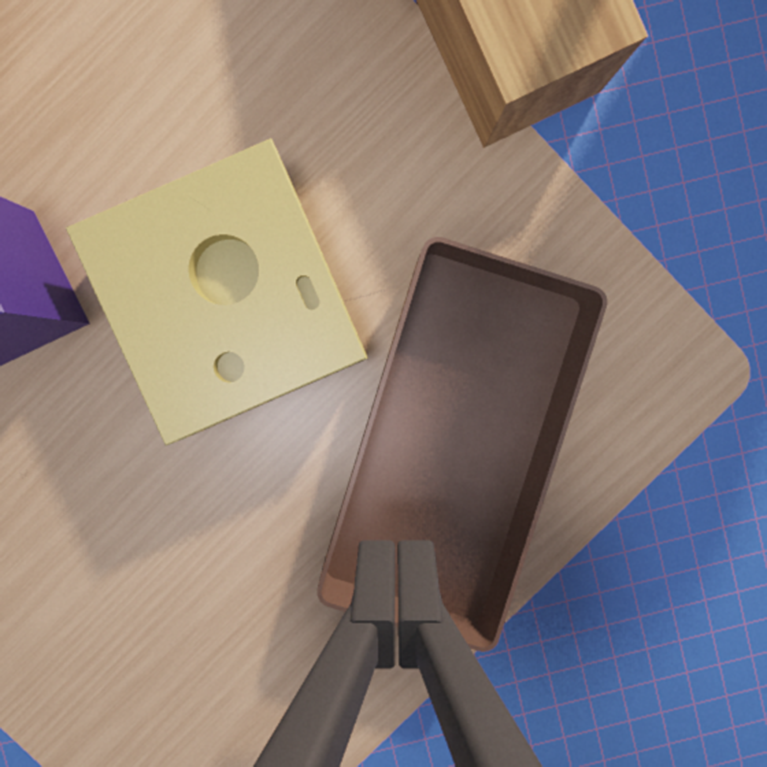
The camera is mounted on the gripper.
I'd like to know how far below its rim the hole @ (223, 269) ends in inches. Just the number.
0.3
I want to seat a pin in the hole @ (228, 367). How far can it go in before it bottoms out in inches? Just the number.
0.2
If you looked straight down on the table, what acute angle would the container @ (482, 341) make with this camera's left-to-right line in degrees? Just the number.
73
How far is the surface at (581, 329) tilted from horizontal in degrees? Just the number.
90
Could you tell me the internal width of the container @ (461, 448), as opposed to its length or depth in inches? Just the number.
2.4
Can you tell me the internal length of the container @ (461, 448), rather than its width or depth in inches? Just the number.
4.9
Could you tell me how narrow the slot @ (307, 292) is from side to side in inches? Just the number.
0.2
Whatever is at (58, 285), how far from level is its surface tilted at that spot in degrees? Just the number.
90
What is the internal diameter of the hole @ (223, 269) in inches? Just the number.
0.9
